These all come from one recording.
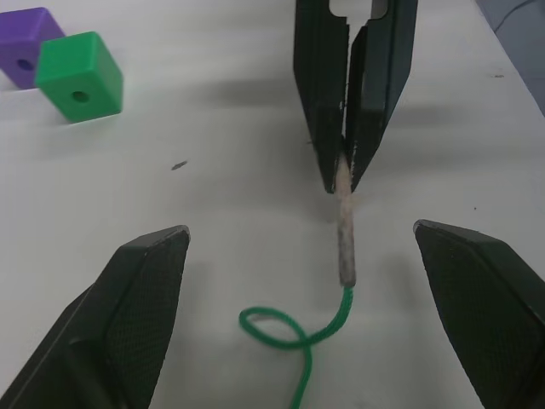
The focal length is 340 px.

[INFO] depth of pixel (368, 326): 11 cm
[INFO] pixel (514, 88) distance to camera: 16 cm
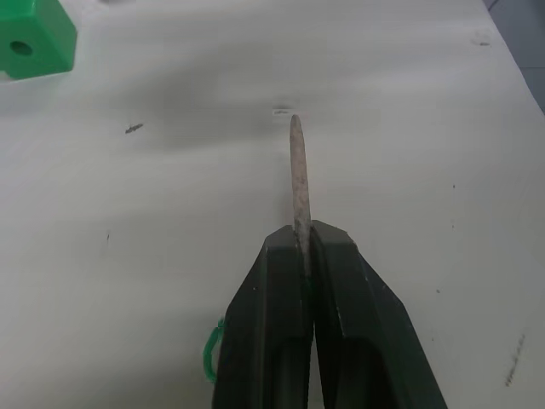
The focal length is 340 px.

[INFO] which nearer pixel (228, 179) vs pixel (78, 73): Pixel (228, 179)
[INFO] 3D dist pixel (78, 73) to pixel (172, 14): 6 cm
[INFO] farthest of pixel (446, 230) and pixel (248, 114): Pixel (248, 114)
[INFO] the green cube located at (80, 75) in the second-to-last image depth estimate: 15 cm
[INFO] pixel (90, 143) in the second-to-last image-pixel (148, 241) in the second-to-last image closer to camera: Pixel (148, 241) in the second-to-last image
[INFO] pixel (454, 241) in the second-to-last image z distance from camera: 8 cm
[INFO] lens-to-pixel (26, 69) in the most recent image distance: 15 cm
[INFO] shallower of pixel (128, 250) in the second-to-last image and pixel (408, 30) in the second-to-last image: Pixel (128, 250) in the second-to-last image
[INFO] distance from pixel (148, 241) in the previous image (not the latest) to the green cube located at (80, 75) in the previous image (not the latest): 11 cm
